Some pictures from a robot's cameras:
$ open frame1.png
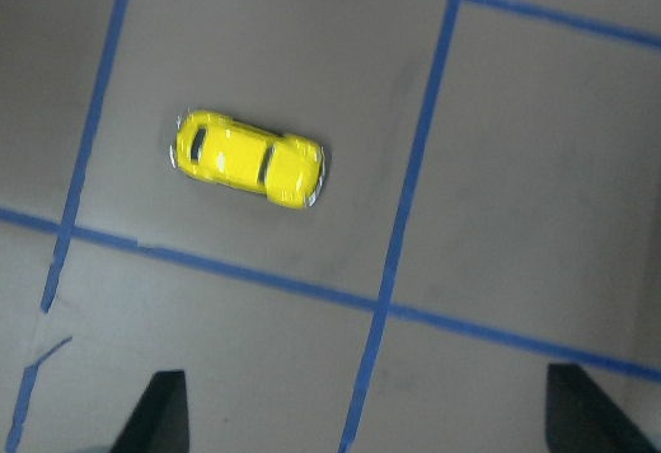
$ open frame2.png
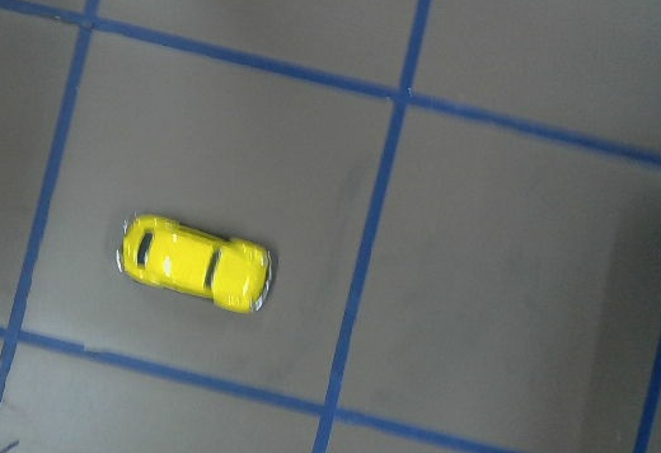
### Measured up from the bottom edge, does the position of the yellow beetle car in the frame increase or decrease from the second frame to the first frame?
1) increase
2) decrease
1) increase

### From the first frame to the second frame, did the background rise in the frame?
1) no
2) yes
1) no

